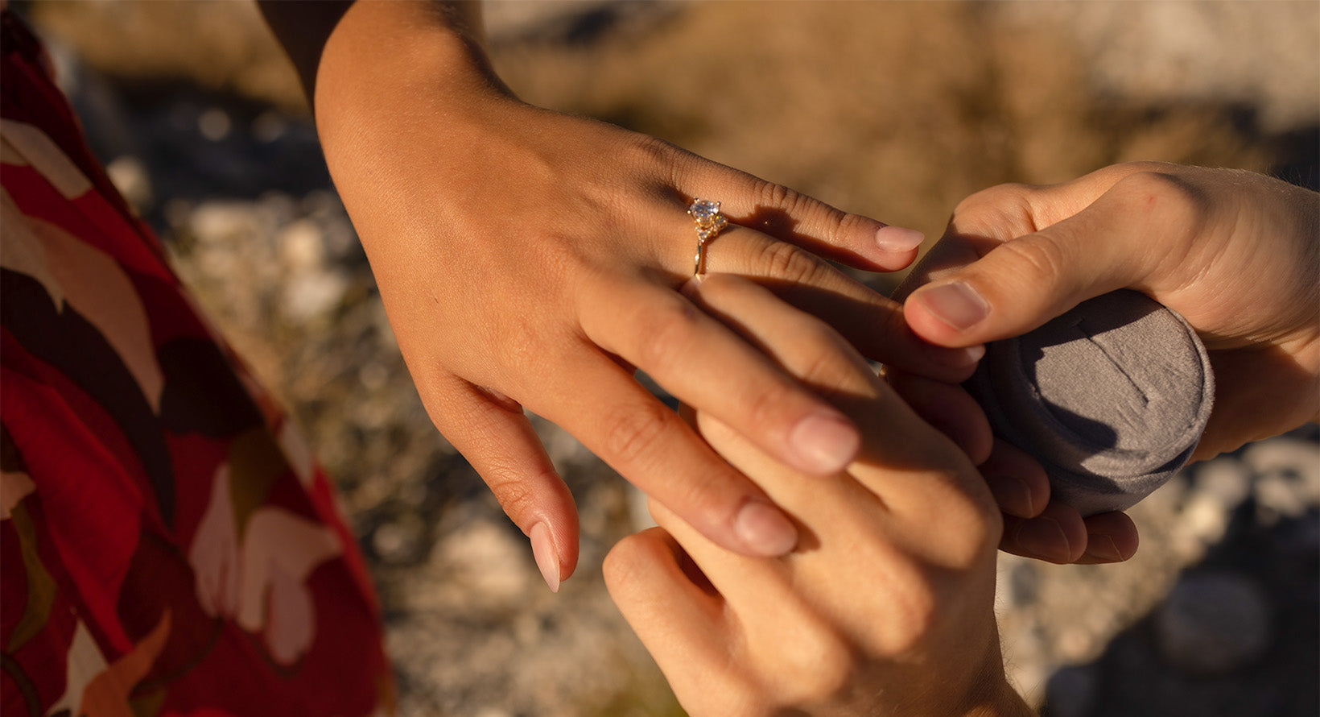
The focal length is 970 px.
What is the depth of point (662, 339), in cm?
19.6
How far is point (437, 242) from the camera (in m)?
0.230
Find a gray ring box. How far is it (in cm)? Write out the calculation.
Pixel: (1099, 399)
Endpoints: (979, 402), (1213, 394)
Apparent size = √((1213 − 979)² + (402 − 394)²) = 234 px
Physical size ≈ 5.4 cm
Distance from the camera = focal length × physical size ÷ apparent size = 970 × 5.4 ÷ 234 = 22.4 cm
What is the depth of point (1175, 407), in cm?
22.4
